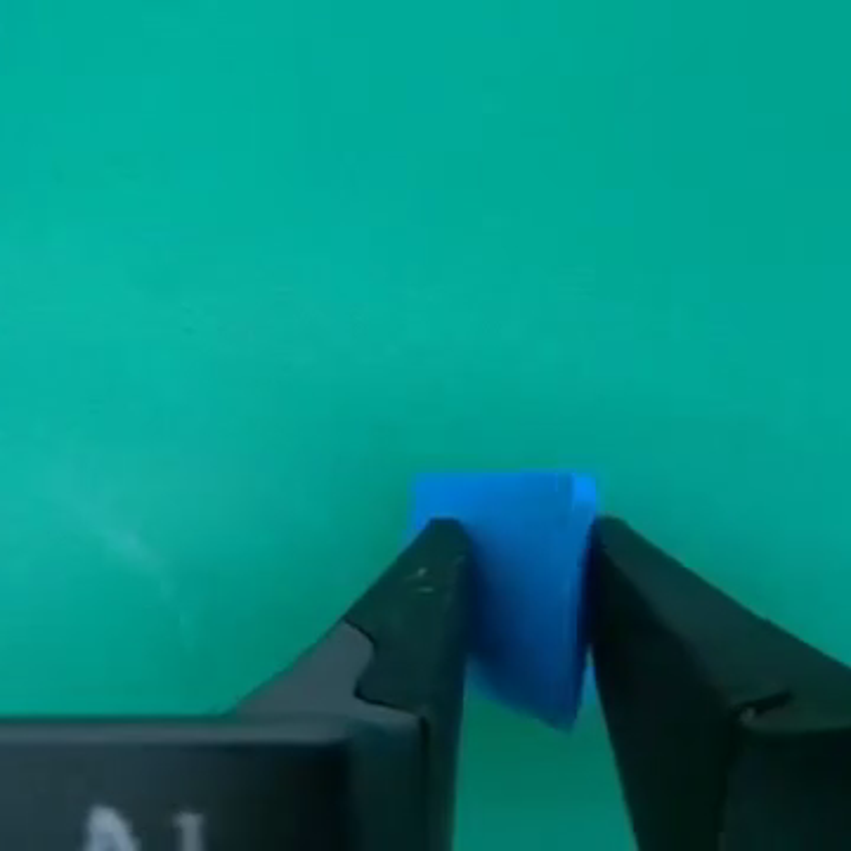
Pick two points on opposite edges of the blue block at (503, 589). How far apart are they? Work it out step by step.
Actual size ≈ 2.8 cm
Edge pixels: (503, 473), (503, 700)
Apparent size = 700 − 473 = 227 px
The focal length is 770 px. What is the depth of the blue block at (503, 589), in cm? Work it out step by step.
Distance = focal length × actual size / apparent size = 770 × 2.8 / 227 = 9.5 cm
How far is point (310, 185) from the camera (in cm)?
11.8
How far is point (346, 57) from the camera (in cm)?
11.9
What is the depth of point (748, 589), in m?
0.118
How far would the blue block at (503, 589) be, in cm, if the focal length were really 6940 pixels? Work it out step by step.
Distance = focal length × actual size / apparent size = 6940 × 2.8 / 227 = 85.6 cm
